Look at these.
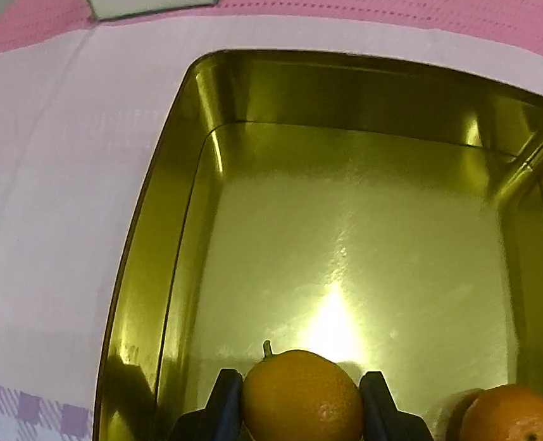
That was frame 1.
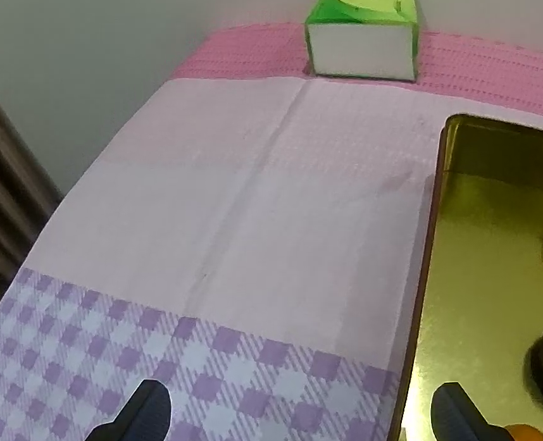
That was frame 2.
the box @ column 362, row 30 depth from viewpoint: 30.2 cm
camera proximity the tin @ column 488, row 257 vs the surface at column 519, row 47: the tin @ column 488, row 257
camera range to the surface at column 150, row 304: 21.4 cm
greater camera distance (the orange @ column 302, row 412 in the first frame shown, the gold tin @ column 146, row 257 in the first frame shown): the gold tin
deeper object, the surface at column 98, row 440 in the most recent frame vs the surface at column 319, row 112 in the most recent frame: the surface at column 319, row 112 in the most recent frame
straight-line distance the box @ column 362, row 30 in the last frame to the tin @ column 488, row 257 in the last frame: 21.8 cm
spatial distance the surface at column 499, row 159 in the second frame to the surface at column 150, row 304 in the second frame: 23.1 cm
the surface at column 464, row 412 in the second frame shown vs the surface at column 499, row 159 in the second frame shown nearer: the surface at column 464, row 412 in the second frame shown
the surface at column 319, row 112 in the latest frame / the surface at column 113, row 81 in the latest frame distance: 47.3 cm
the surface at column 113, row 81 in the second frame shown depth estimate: 62.0 cm
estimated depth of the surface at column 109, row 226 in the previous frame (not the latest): 17.1 cm
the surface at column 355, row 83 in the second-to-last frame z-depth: 15.9 cm
